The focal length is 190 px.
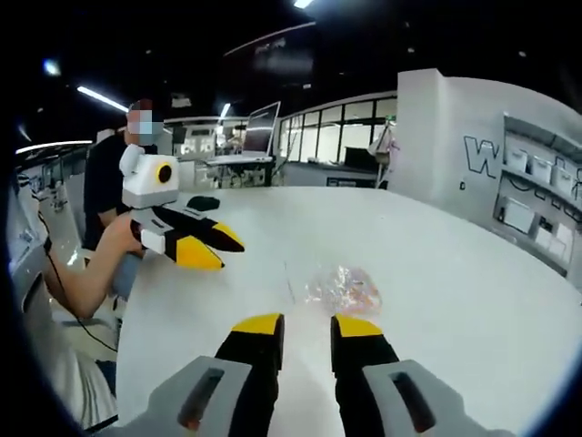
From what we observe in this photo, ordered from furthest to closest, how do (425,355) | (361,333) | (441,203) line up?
(441,203)
(425,355)
(361,333)

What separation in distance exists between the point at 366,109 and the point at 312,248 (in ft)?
14.41

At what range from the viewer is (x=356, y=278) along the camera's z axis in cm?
26.9

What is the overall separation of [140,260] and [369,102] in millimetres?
4613

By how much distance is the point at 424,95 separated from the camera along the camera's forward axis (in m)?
2.01

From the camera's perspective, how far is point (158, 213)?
0.19 meters

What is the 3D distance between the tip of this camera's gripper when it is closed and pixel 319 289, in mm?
116

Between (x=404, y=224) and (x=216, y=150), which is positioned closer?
(x=404, y=224)

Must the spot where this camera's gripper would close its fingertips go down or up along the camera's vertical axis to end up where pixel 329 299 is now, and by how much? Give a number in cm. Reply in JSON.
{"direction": "down", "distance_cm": 3.4}

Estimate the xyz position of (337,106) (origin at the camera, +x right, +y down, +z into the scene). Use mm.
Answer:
(913, -3051, 4096)

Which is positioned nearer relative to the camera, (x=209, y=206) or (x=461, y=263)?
(x=461, y=263)

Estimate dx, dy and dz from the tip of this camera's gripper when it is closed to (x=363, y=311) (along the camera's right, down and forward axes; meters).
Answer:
(0.062, 0.045, 0.075)

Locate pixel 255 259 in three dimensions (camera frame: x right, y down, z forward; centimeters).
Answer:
(-7.3, 5.2, 29.2)

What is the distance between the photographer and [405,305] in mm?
211

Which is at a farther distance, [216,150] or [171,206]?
[216,150]

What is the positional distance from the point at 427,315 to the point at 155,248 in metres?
0.33

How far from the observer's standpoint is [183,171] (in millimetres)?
3094

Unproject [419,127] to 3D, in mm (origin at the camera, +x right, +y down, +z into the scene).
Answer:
(1814, -1534, 2243)

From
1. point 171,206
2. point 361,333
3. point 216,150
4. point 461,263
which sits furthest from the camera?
point 216,150

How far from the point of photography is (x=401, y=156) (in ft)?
8.48

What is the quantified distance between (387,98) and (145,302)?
4.47 m

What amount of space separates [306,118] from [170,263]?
227.05 inches

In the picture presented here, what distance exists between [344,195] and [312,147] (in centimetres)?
462.6

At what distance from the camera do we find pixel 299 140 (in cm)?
524.7

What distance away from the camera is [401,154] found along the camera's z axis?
8.474 ft

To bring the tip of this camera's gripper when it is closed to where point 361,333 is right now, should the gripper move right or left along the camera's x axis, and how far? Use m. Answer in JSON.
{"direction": "right", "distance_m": 0.018}

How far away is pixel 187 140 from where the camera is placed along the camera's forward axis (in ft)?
13.13
